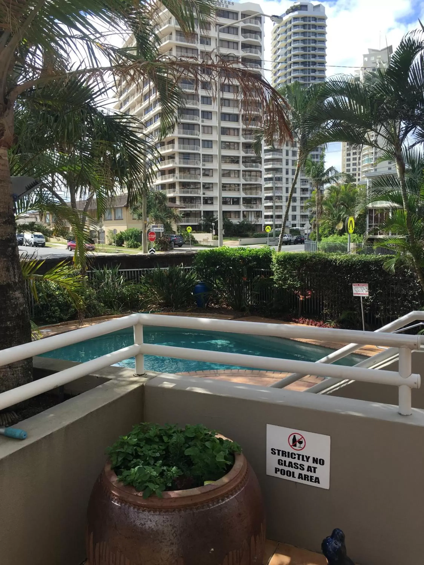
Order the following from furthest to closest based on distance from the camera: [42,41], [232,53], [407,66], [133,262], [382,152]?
[133,262] → [382,152] → [407,66] → [232,53] → [42,41]

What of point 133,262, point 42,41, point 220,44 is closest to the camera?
point 42,41

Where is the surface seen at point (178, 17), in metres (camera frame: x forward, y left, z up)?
(3.61, 0.28, 2.20)

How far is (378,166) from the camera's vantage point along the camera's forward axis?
91.3 ft

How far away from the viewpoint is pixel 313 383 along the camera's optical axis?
6492 mm

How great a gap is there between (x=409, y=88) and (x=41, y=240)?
40380 mm

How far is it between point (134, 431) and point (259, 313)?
9796 mm

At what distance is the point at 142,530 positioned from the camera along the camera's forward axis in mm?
1720

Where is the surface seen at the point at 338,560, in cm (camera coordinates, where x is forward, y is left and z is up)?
(188, -55, -121)

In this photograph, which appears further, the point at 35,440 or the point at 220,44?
the point at 220,44

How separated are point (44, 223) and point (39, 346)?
458 centimetres

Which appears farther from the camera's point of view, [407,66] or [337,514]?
[407,66]

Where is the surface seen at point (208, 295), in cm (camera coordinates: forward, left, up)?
(1257, 11, -37)

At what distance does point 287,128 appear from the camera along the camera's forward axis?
3.59 meters

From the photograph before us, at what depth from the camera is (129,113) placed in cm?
578

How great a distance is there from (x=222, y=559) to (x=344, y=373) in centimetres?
100

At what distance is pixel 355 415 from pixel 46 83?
3.46 meters

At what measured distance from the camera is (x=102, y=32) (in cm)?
297

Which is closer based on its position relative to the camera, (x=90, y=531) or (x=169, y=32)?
(x=90, y=531)

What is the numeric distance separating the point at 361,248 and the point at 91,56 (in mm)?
8232

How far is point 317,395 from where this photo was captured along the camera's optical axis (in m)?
2.34

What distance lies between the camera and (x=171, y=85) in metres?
3.89

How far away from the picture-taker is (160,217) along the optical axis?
4925 centimetres
